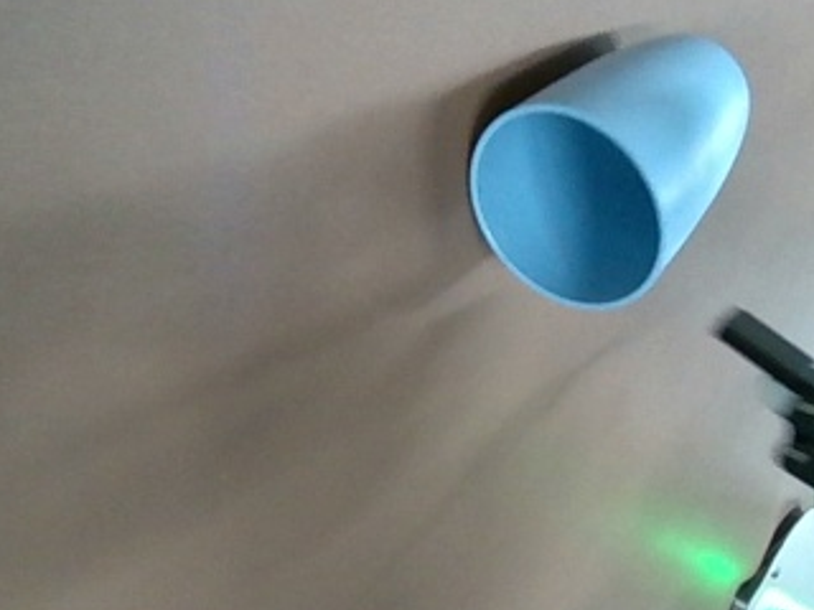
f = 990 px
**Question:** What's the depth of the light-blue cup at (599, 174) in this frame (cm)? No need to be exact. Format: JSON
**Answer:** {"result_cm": 38}

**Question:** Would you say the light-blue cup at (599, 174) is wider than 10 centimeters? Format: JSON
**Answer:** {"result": false}

